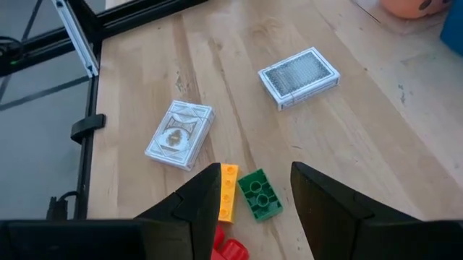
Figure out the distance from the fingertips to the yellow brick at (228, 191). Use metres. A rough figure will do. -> 0.16 m from the fingertips.
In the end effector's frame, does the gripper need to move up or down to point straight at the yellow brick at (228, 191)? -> Move the gripper down.
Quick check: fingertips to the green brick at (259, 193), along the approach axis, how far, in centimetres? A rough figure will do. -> 12 cm along the approach axis.
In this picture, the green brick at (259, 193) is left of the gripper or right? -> Right, that's it.
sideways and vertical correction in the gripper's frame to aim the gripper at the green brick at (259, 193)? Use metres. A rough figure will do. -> Shift 0.02 m to the right and 0.10 m down.
